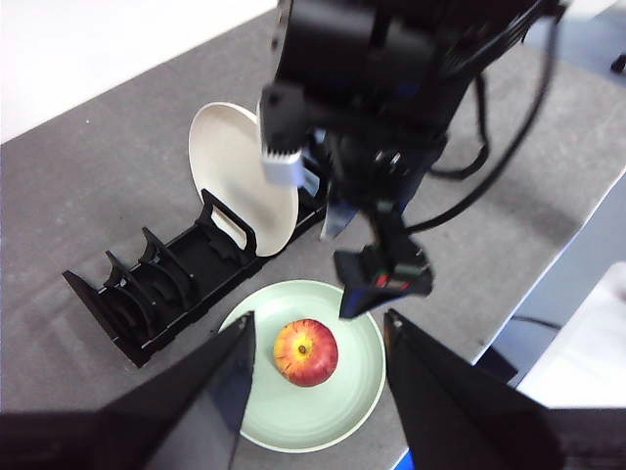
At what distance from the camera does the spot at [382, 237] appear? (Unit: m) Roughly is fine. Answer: Looks like 0.28 metres.
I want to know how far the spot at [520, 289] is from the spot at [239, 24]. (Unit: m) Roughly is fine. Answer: Somewhere around 0.77 metres.
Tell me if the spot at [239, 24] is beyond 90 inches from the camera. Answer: no
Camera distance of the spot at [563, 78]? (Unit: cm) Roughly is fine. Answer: The depth is 84 centimetres.
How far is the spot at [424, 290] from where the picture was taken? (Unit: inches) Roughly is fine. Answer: About 11 inches from the camera.
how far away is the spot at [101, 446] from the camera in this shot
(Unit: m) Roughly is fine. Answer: Looks like 0.05 metres.
